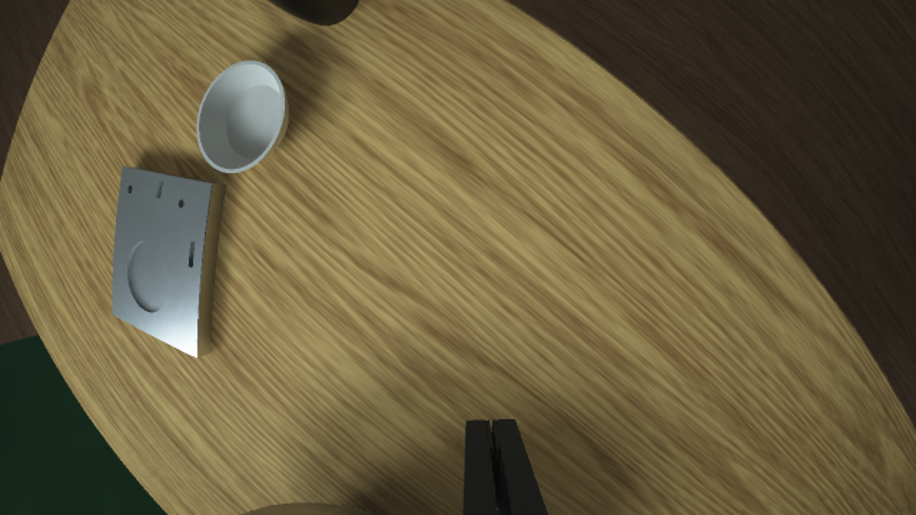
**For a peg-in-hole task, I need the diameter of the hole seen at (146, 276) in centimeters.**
5 centimeters

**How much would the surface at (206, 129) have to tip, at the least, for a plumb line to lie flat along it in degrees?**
24 deg

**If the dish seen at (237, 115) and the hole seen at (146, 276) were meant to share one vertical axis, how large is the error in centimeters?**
14 centimeters

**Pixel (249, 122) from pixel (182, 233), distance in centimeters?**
9 centimeters

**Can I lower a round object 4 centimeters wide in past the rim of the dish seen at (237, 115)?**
yes

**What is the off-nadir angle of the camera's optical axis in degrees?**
11 deg

